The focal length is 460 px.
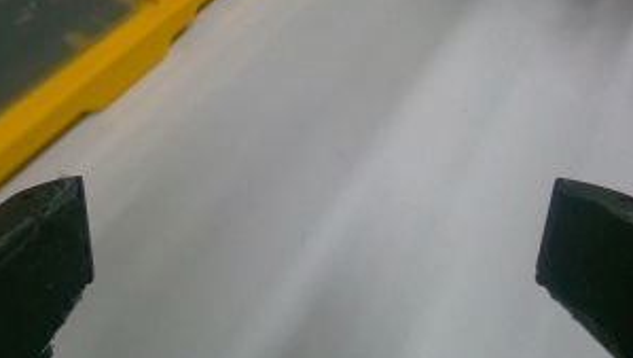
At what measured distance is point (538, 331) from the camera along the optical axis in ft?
0.622

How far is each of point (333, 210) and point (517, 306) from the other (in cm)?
8.3

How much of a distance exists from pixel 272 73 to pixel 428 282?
0.134 metres

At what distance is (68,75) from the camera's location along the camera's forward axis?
20.1 centimetres

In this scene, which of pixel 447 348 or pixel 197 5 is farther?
pixel 197 5

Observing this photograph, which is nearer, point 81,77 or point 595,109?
point 81,77

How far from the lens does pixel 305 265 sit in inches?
7.62

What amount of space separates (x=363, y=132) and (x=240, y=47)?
0.087 m

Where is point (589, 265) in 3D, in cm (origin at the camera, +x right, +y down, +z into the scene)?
(4.7, 1.5, 8.5)

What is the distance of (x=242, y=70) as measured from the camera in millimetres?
247

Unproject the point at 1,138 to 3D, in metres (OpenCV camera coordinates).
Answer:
(-0.133, -0.017, 0.180)

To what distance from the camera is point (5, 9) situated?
0.531 feet

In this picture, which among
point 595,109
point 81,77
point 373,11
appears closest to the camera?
point 81,77

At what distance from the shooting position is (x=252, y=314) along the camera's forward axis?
7.12 inches

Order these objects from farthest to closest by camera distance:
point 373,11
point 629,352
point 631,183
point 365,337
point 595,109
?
point 373,11 > point 595,109 > point 631,183 > point 365,337 > point 629,352

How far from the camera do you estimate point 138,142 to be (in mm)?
216

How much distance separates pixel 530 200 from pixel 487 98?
0.062 meters

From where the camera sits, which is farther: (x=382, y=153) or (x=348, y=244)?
(x=382, y=153)

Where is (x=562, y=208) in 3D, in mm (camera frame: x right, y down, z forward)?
(45, 5, 89)

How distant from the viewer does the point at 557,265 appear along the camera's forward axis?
0.301ft

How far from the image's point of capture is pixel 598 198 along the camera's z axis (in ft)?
0.274

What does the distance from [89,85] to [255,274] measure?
11.6 centimetres

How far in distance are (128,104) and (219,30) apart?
0.236 feet
